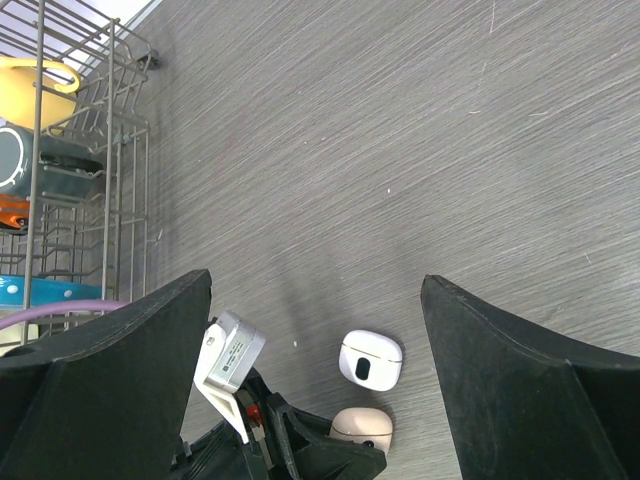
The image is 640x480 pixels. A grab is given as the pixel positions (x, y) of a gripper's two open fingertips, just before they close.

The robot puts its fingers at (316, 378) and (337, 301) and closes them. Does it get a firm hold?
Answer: No

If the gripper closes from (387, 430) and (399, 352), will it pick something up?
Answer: No

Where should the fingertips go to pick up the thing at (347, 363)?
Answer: [[337, 343], [416, 373]]

